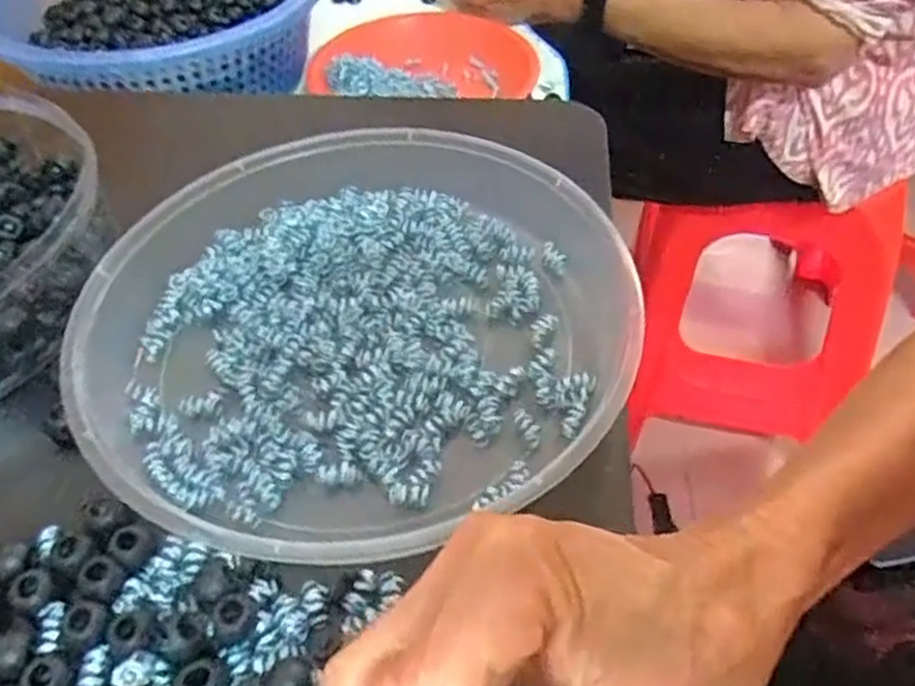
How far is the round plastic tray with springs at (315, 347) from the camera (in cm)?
36.1
